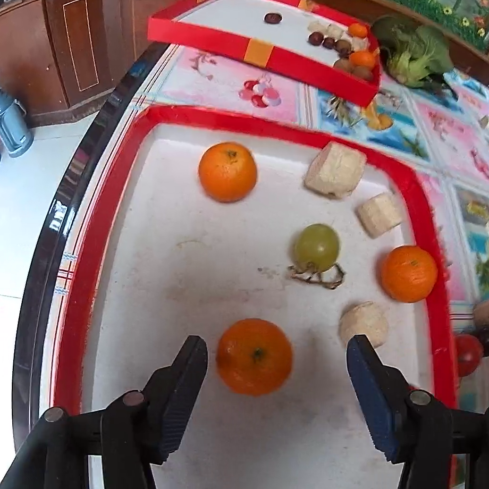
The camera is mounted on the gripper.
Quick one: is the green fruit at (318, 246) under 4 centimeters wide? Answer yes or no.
yes
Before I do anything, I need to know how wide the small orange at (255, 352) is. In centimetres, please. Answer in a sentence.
The small orange at (255, 352) measures 3.4 centimeters across.
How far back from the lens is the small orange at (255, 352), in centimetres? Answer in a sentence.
The camera is separated from the small orange at (255, 352) by 11.7 centimeters.
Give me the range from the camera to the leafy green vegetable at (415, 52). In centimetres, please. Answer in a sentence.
The leafy green vegetable at (415, 52) is at a depth of 27.6 centimeters.
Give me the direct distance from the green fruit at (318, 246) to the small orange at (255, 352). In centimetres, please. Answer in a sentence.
The green fruit at (318, 246) and the small orange at (255, 352) sit about 6.7 centimeters from each other.
